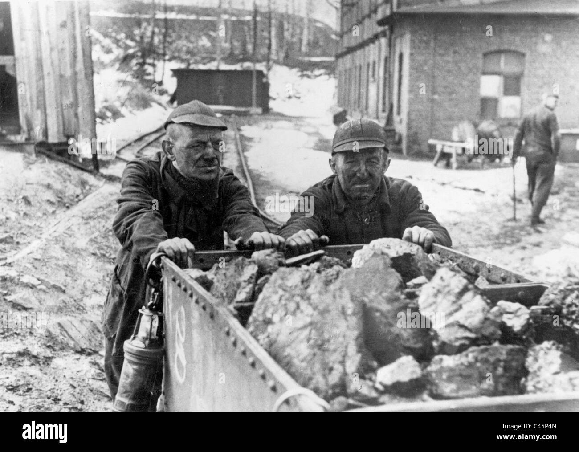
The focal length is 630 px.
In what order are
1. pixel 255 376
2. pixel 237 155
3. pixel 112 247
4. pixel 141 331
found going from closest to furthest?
pixel 255 376 → pixel 141 331 → pixel 112 247 → pixel 237 155

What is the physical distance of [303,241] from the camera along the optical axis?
2.69 m

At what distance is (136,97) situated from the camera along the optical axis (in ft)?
26.3

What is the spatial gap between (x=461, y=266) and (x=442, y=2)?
7779 mm

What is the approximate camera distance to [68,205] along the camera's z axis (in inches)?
261

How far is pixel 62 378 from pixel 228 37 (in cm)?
962

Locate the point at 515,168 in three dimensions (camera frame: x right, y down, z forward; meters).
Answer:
(2.77, -0.70, 7.73)

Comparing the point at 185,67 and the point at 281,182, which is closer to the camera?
the point at 281,182

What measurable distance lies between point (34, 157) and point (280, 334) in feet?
20.4

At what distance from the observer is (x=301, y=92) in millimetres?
11062

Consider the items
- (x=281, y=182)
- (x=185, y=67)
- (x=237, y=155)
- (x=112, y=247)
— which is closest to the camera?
(x=112, y=247)

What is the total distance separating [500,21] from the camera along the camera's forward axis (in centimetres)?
934

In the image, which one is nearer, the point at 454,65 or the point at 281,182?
the point at 281,182

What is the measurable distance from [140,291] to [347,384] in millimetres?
1790

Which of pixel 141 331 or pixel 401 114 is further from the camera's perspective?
pixel 401 114

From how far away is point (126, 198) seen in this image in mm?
2920

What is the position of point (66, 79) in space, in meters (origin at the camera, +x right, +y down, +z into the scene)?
(-2.66, -1.75, 7.51)

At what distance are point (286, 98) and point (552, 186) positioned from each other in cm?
499

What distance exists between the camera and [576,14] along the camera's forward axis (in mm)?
8461

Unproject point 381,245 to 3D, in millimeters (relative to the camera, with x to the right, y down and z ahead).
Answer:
(355, 76, 2432)

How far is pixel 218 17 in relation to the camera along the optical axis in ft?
47.4

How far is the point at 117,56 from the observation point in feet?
27.5

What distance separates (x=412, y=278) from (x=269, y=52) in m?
10.0
